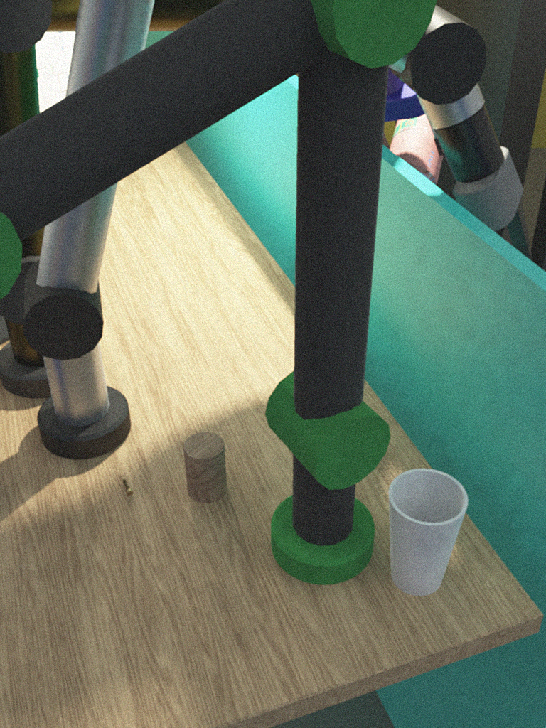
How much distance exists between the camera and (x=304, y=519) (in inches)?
30.34

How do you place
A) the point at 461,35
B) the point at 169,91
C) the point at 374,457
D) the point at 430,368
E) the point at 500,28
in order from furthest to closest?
the point at 500,28
the point at 430,368
the point at 461,35
the point at 374,457
the point at 169,91

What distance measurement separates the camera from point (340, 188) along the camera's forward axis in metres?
0.564

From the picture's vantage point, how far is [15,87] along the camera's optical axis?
828 millimetres

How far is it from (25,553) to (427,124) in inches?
29.34

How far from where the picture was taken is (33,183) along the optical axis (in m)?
0.491

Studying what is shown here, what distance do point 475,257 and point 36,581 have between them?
538 mm

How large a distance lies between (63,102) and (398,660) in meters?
0.534

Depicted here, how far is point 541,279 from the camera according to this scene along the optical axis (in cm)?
73.4

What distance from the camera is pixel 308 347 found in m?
0.652

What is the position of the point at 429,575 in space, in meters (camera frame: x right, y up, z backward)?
(0.145, -0.196, -0.755)

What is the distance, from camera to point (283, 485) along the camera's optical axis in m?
0.897

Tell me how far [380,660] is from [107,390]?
454 mm

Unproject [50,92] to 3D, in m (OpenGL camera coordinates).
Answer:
(-0.309, 0.379, -1.135)

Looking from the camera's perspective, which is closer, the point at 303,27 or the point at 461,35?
the point at 303,27

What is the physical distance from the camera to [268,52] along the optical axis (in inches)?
19.38

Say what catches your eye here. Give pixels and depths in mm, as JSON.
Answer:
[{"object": "cylinder", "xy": [205, 467], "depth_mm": 844}]

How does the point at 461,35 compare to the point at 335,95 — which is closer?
the point at 335,95
